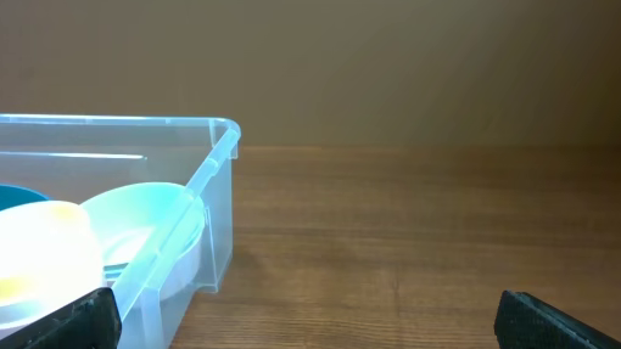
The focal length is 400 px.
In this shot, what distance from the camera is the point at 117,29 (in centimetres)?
55.9

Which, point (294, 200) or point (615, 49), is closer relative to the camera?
point (294, 200)

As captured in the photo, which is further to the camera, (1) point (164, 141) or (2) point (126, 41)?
(2) point (126, 41)

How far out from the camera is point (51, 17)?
55.4 centimetres

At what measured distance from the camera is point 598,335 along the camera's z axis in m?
0.07

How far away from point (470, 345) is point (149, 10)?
1.825 feet

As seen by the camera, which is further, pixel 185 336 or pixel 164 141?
pixel 164 141

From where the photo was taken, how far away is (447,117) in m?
0.61

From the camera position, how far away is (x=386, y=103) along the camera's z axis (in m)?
0.60

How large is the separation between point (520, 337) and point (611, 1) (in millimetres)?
631

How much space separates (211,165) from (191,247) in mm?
75

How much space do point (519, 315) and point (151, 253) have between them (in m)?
0.17

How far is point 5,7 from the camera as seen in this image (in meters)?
0.55

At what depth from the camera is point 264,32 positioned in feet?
1.82

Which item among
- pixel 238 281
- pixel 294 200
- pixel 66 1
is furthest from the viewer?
pixel 66 1

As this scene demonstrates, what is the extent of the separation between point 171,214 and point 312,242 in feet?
0.70

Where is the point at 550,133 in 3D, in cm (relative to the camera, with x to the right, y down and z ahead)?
(38.3, -6.6, 61.7)

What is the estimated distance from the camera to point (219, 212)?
34.6 cm

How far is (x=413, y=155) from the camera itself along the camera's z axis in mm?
603

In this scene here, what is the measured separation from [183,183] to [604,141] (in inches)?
25.36

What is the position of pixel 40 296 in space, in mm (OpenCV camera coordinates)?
(-145, 65, 215)

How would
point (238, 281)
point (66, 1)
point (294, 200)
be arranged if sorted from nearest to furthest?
point (238, 281), point (294, 200), point (66, 1)

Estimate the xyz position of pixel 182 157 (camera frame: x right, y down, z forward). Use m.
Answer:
(-0.124, -0.017, 0.384)
